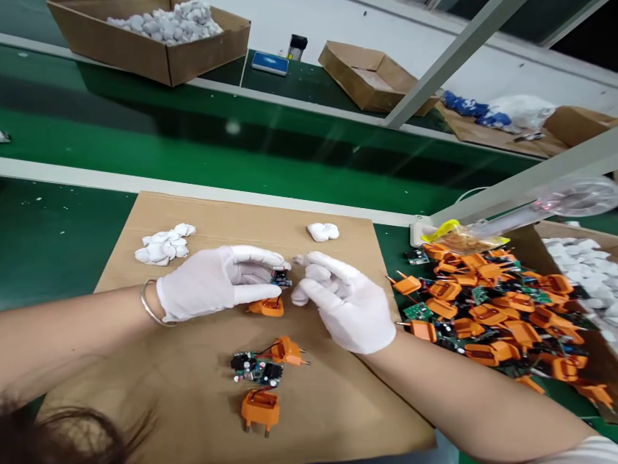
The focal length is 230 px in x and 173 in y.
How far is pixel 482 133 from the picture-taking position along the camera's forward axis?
0.94 m

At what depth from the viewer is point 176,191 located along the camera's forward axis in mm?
318

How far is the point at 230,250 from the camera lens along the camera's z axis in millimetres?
212

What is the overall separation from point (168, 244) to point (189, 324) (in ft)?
0.41

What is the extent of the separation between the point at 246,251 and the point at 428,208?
452 mm

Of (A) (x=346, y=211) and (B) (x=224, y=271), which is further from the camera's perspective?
(A) (x=346, y=211)

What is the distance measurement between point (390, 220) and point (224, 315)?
1.177 ft

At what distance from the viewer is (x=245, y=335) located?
0.824 ft

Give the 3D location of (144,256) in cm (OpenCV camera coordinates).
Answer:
(-18.9, 3.6, 23.6)

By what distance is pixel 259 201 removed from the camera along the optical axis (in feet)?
1.17

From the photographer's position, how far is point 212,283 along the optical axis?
0.648ft

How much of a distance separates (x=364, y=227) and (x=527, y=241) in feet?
1.07

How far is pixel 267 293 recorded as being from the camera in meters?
0.22

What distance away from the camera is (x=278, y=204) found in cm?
36.9

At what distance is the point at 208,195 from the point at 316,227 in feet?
0.58

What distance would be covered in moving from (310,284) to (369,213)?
0.26m

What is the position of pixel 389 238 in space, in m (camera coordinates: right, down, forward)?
(0.135, 0.016, 0.442)

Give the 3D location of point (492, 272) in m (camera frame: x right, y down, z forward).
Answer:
(0.234, 0.070, 0.356)

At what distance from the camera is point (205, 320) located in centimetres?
24.8
